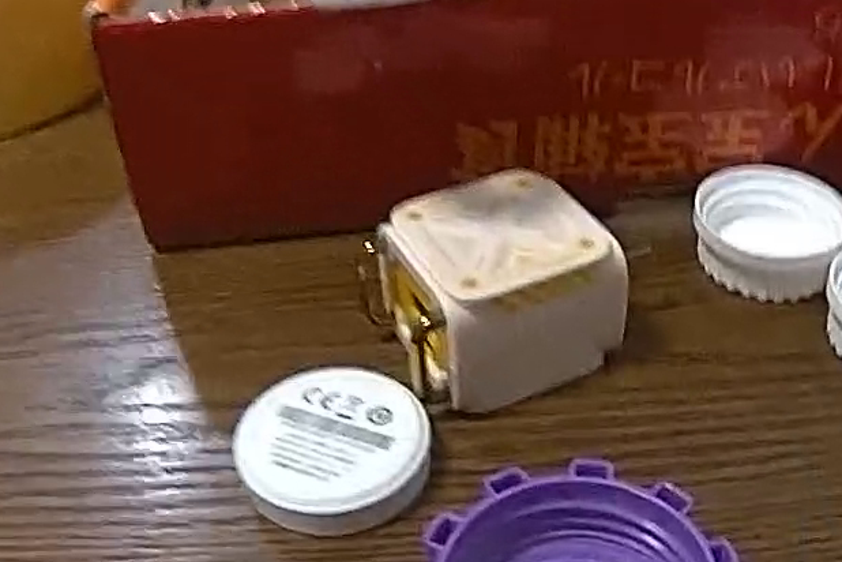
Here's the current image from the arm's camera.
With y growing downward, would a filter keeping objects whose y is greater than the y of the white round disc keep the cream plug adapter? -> no
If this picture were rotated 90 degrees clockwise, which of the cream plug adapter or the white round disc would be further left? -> the white round disc
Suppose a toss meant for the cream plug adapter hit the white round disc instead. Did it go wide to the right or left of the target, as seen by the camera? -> left
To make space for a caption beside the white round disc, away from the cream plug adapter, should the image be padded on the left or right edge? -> left
